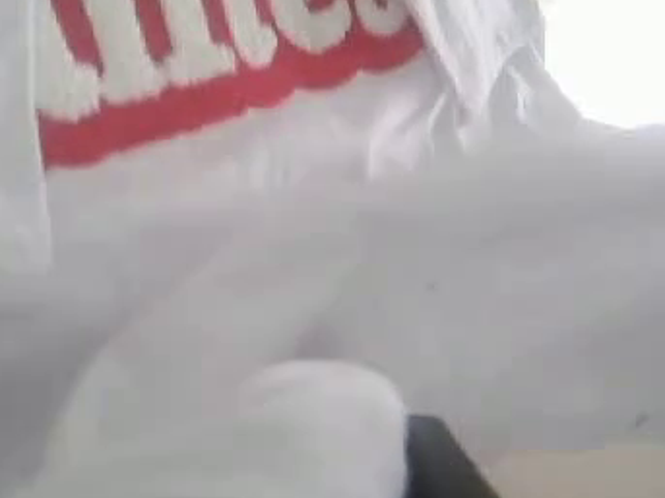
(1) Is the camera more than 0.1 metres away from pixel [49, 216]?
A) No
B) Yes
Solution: B
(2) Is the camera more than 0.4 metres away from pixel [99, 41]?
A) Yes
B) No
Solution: B
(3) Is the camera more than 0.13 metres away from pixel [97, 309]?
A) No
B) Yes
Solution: B
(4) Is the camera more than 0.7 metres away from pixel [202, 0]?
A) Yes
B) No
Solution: B
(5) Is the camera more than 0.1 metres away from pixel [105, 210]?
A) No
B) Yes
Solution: B
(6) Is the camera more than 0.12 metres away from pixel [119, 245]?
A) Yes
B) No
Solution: A
